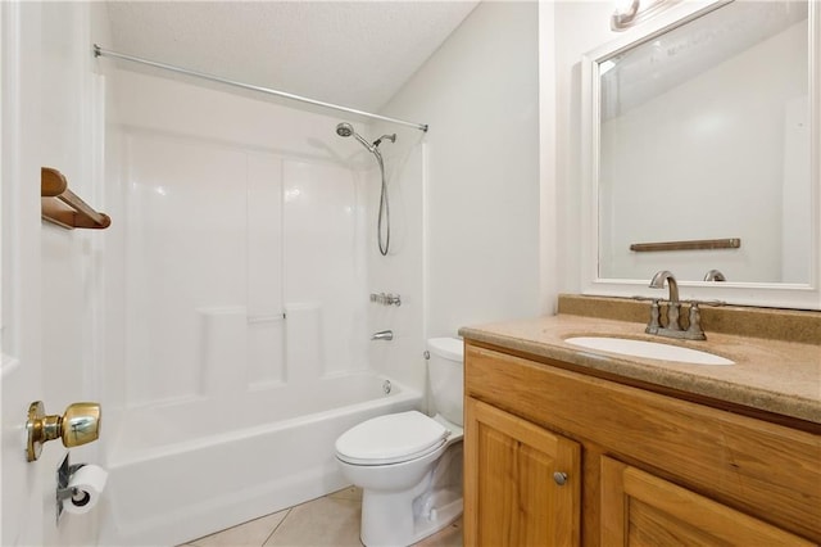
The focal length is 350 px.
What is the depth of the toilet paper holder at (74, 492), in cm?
88.0
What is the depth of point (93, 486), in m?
0.899
